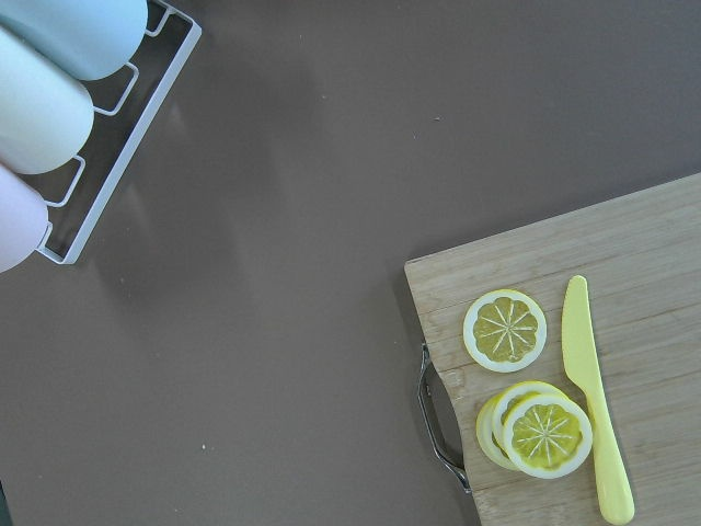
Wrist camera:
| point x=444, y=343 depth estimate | 0.371 meters. |
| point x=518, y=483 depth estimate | 0.361 meters. |
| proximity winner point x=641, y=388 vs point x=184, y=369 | Point x=641, y=388. |
